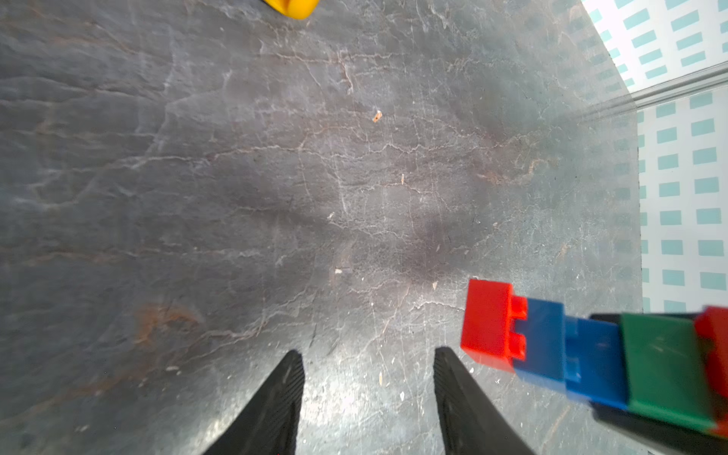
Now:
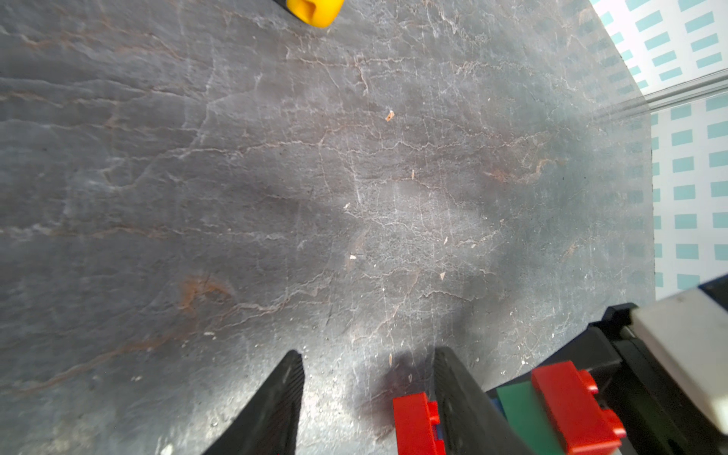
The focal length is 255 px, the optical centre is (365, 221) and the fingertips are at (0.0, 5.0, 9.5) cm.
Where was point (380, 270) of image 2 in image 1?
[369, 284]
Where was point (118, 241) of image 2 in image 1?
[55, 269]
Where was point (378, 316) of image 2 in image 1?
[367, 333]
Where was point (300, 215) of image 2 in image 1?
[278, 228]
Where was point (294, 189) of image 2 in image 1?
[271, 199]
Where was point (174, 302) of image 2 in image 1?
[128, 335]
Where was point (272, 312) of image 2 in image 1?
[247, 338]
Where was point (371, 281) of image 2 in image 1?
[359, 296]
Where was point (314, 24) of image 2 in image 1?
[291, 15]
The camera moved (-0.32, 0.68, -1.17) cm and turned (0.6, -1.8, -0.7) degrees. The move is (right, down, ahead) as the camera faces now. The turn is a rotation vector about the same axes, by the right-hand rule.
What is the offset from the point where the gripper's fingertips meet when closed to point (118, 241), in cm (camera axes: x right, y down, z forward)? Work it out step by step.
Same point in image 1: (55, 269)
Lens distortion: small
With the camera's turn undone = (55, 269) rotated by (-0.6, 1.8, 0.7) degrees = (73, 266)
Parallax in x = 73 − 118 = -45 px
Pixels from centre = 73 − 365 = -292 px
Depth = (focal length × move right − pixels from centre × move ahead) ÷ parallax = (255 × (-0.32) − (-292) × (-1.17)) ÷ (-45) = (-81.6 − 341.64) ÷ (-45) = -423.24 ÷ (-45) = 9.4 cm
Right of the camera = (x − centre x) × depth ÷ focal length = (118 − 365) × 9.4 ÷ 255 = -9.1 cm
Down from the camera = (y − centre y) × depth ÷ focal length = (241 − 221) × 9.4 ÷ 255 = 0.7 cm
Offset = (right, down, depth) − fingertips = (-9.1, 0.7, 9.4) − (0.0, 5.0, 9.5) = (-9.1, -4.3, -0.1) cm
Between the fingers? no
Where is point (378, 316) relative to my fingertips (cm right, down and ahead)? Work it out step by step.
Same point in image 1: (367, 333)
Lens distortion: small
With the camera's turn undone = (367, 333) rotated by (-0.6, 1.8, 0.7) degrees = (374, 336)
Parallax in y = 336 − 316 = 20 px
Pixels from centre = 336 − 221 = 115 px
Depth = (focal length × move down − pixels from centre × move ahead) ÷ parallax = (255 × 0.68 − 115 × (-1.17)) ÷ 20 = (173.4 − (-134.55)) ÷ 20 = 307.95 ÷ 20 = 15.4 cm
Right of the camera ≈ 0.8 cm
Down from the camera ≈ 5.4 cm
Offset = (right, down, depth) − fingertips = (0.8, 5.4, 15.4) − (0.0, 5.0, 9.5) = (0.8, 0.4, 5.9) cm
Between the fingers? no
